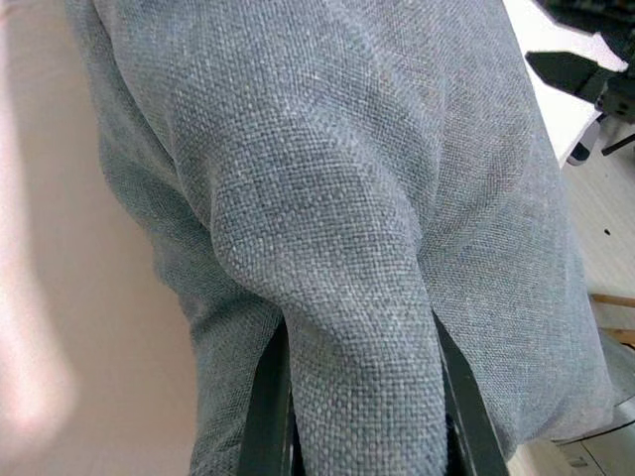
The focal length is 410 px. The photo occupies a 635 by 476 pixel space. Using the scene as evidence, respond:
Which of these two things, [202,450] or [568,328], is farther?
[568,328]

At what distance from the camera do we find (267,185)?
0.065 metres

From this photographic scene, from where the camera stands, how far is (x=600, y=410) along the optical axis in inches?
7.02

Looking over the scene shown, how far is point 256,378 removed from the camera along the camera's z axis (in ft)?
0.232

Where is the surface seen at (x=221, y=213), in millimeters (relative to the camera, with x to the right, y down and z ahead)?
(-16, -4, 67)

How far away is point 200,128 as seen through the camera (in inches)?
2.74

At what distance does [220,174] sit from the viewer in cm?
6.8

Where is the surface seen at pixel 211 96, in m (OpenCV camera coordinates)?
(-0.019, -0.024, 0.069)

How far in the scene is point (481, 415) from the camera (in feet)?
0.216

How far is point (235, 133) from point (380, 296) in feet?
0.115

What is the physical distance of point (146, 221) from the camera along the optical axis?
11.9 centimetres

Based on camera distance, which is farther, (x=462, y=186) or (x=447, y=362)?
(x=462, y=186)

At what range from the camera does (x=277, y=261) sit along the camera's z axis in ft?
0.209

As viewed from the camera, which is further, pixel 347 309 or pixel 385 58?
pixel 385 58

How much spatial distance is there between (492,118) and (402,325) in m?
0.076

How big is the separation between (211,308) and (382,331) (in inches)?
2.44

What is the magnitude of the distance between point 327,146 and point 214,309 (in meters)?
0.063

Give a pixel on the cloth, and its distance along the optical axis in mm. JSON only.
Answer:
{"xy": [357, 297], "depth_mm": 62}
